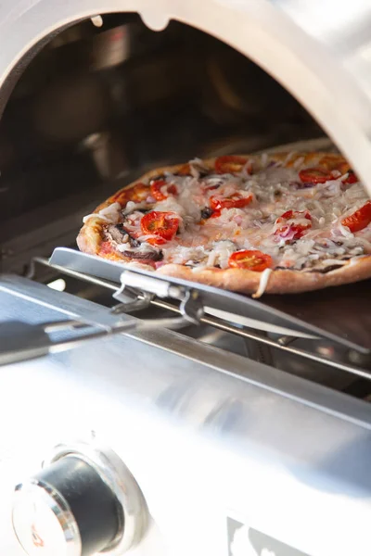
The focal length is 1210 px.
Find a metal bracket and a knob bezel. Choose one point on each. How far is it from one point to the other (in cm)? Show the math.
Metal bracket: pixel (159, 291), depth ≈ 71.7 cm
Knob bezel: pixel (117, 487), depth ≈ 69.3 cm
Gap across the image ≈ 11.5 cm
Depth gap = 71.7 − 69.3 = 2.4 cm
Straight-line distance = √(gap across the image² + depth gap²) = √(11.5² + 2.4²) = 11.7 cm
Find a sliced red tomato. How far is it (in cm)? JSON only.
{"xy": [250, 260], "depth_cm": 81.6}
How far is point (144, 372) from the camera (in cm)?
71.5
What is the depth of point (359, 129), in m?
0.60
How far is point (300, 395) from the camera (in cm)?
67.3
